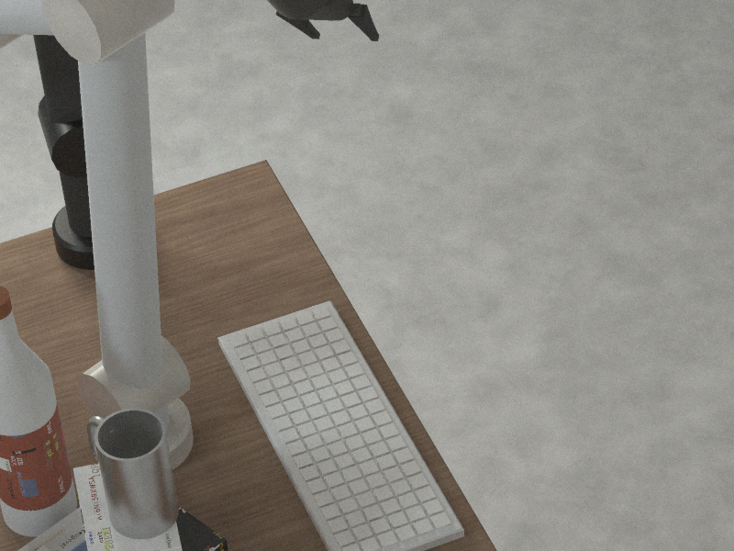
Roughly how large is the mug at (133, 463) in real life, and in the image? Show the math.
True span ≈ 12.5 cm
Endpoints: (121, 410), (151, 537)
Apparent span = √((151 - 121)² + (537 - 410)²) = 130 px
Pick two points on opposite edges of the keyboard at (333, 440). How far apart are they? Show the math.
True span ≈ 13.3 cm
Endpoints: (283, 467), (393, 409)
Apparent span = √((393 - 283)² + (467 - 409)²) = 124 px
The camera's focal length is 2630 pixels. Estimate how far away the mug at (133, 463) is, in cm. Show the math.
Distance = focal length · true span / apparent span = 2630 · 12.5 / 130 = 252.9 cm
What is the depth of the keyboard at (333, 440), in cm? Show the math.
Distance = focal length · true span / apparent span = 2630 · 13.3 / 124 = 282.1 cm
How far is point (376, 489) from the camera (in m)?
2.634
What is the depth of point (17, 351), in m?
2.496
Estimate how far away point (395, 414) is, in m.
2.711
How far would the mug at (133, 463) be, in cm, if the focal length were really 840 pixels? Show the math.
Distance = focal length · true span / apparent span = 840 · 12.5 / 130 = 80.8 cm
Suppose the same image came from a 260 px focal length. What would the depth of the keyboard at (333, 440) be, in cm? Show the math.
Distance = focal length · true span / apparent span = 260 · 13.3 / 124 = 27.9 cm
